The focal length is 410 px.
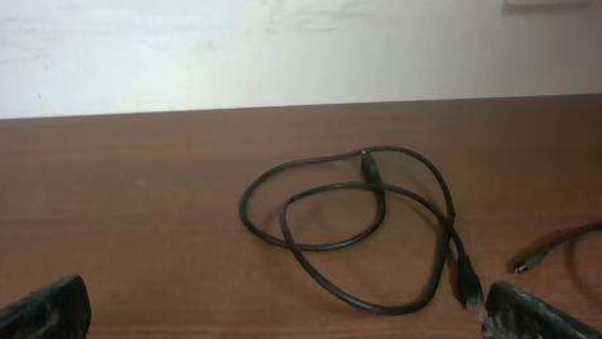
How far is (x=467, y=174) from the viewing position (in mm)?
455

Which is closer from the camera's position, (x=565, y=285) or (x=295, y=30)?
(x=565, y=285)

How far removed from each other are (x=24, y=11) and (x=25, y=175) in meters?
0.23

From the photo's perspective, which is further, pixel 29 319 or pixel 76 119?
pixel 76 119

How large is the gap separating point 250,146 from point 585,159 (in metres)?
0.40

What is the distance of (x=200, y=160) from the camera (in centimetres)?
48.9

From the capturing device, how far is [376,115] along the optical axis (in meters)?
0.59

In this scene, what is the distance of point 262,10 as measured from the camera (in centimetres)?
54.8

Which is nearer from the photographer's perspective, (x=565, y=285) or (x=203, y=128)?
(x=565, y=285)

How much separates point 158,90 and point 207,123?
0.314ft

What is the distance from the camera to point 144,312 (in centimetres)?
30.1

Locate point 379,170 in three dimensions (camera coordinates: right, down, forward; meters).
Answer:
(0.089, 0.001, 0.463)

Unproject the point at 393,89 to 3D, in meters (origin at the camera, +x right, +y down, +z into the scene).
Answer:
(0.141, -0.123, 0.623)

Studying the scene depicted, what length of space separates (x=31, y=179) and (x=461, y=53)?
1.951 ft

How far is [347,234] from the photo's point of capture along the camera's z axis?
372 millimetres

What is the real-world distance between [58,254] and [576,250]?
1.467 ft

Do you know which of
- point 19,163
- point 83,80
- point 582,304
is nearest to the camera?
point 582,304

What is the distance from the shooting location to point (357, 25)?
568mm

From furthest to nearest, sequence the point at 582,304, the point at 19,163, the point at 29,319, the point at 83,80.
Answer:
the point at 83,80 > the point at 19,163 > the point at 582,304 > the point at 29,319

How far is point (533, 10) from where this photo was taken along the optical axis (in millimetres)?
573

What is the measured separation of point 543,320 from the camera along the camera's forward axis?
7.7 cm

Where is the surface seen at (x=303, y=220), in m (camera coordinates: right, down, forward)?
(0.002, 0.048, 0.390)

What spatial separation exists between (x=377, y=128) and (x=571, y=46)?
0.33 metres
